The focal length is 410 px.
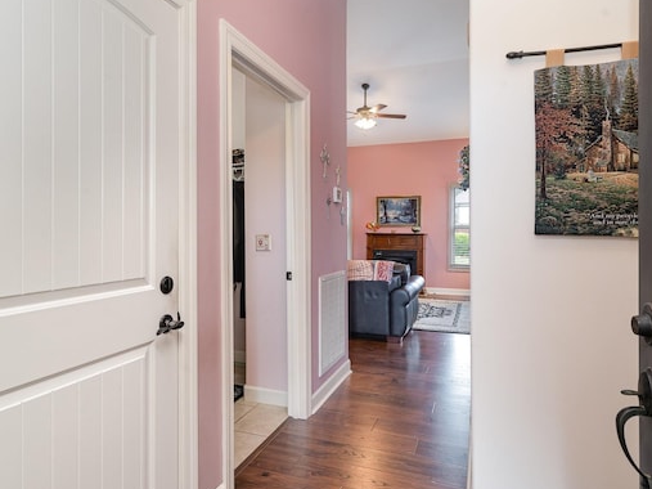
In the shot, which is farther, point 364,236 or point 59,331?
point 364,236

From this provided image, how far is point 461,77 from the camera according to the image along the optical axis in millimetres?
5212

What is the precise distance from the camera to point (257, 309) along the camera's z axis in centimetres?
292

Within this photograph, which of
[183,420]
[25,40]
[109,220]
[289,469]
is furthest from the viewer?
[289,469]

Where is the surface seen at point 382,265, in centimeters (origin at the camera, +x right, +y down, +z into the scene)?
(63, 23, 452)

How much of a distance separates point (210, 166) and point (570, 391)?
1688 mm

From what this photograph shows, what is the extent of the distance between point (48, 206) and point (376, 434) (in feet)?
6.99

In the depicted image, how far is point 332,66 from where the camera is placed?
3128mm

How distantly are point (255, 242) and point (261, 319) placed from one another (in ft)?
1.81

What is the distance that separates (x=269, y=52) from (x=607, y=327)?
205cm

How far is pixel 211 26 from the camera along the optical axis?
1.75m

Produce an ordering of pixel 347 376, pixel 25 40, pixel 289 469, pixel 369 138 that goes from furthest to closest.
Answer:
pixel 369 138
pixel 347 376
pixel 289 469
pixel 25 40

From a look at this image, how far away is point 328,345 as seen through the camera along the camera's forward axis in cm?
307

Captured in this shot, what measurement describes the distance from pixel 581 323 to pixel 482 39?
115 centimetres

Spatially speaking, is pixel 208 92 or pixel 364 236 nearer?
pixel 208 92

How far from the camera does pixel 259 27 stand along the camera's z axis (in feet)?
6.98

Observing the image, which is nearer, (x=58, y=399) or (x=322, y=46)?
(x=58, y=399)

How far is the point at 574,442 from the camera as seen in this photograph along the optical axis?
60.6 inches

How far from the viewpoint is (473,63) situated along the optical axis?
1.62m

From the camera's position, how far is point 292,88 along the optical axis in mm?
2478

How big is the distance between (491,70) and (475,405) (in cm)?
134

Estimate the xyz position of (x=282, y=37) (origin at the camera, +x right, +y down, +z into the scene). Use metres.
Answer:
(-0.26, -1.21, 2.37)

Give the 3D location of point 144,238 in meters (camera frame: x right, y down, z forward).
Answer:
(-0.64, -0.02, 1.44)
